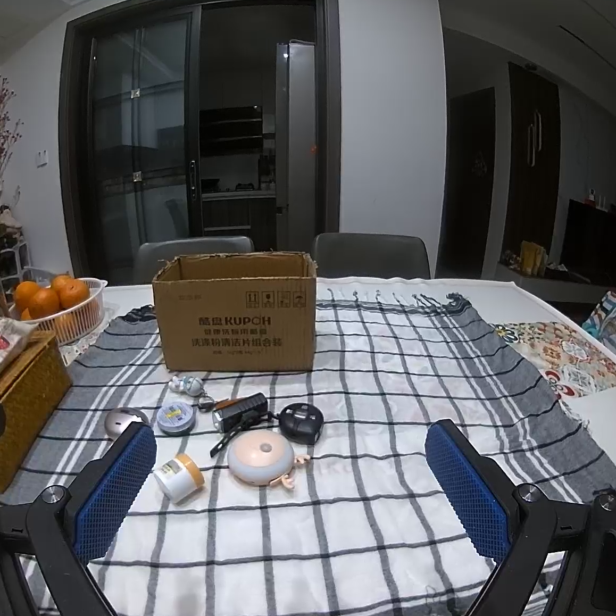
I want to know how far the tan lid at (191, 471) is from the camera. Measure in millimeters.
291mm

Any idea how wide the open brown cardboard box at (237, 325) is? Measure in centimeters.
23cm

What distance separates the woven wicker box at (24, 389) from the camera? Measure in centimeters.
33cm

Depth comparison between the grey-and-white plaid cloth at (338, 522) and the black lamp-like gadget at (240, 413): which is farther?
the black lamp-like gadget

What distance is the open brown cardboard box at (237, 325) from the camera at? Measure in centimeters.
46cm

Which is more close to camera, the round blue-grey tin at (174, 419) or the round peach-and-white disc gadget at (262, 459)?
the round peach-and-white disc gadget

